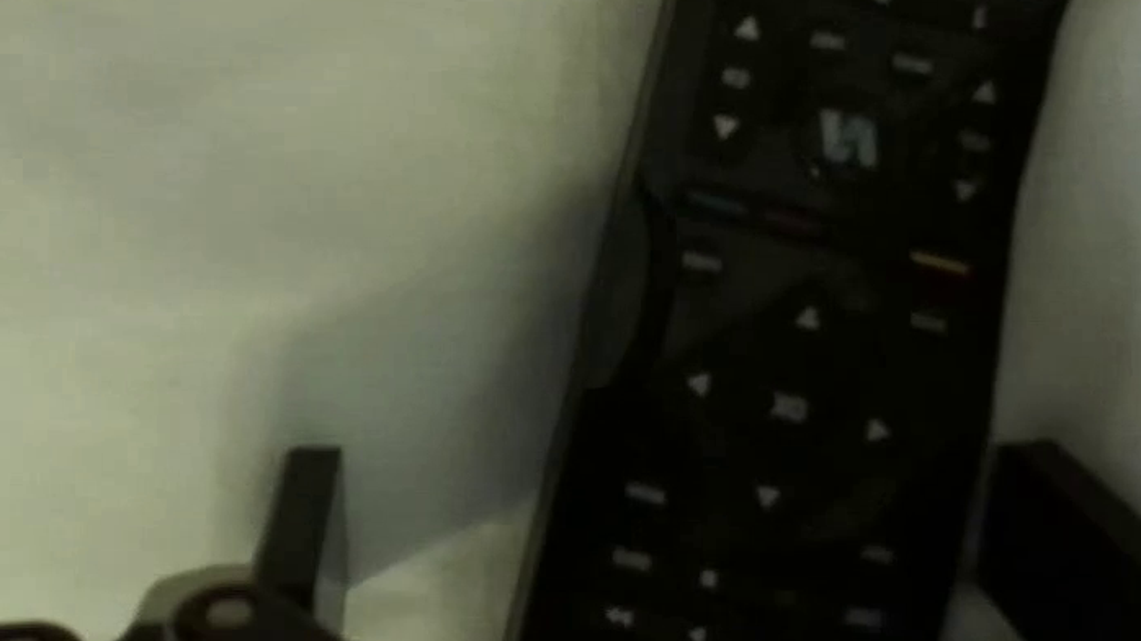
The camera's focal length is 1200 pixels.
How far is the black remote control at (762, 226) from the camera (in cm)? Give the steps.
Physical size ~ 5.1 cm
Edge pixels: (621, 195), (1004, 281)
Size in the image = sqrt((1004 - 621)**2 + (281 - 195)**2) = 393 px
Distance = focal length * physical size / size in the image = 1200 * 5.1 / 393 = 15.6 cm
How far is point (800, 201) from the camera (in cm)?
15.5
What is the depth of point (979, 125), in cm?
15.7
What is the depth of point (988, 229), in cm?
15.7
